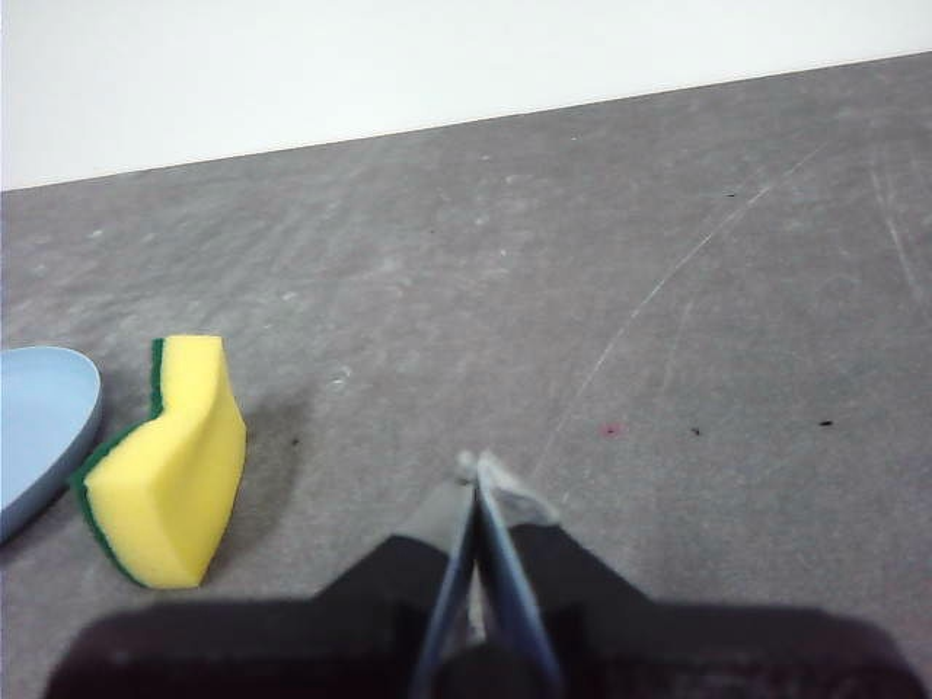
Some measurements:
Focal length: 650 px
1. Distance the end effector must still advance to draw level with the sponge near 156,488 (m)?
around 0.09m
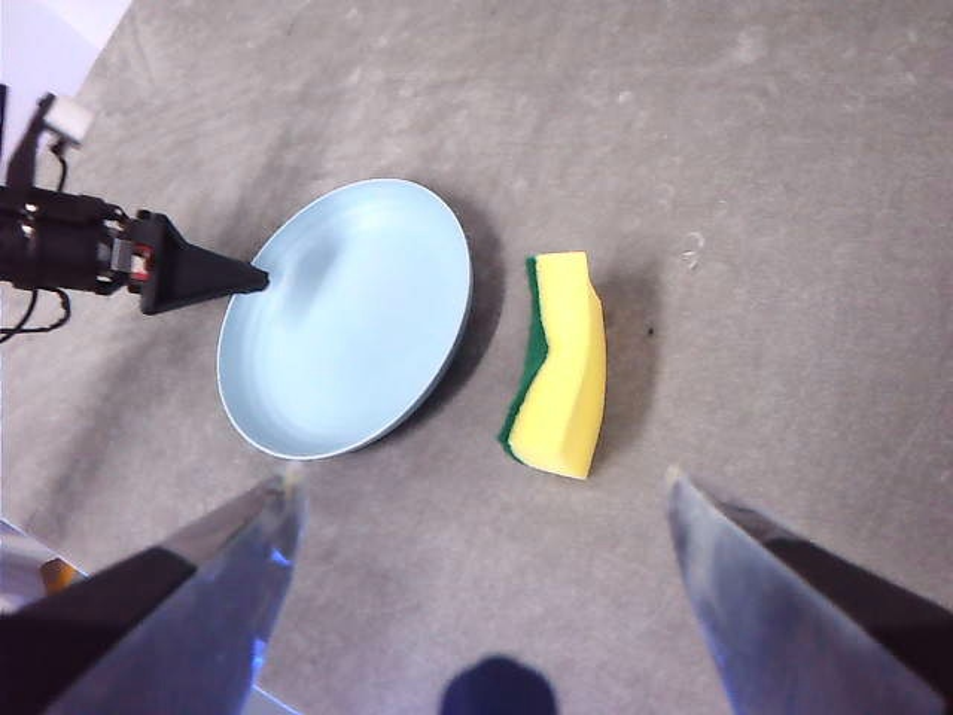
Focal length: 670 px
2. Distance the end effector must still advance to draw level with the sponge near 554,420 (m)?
around 0.16m
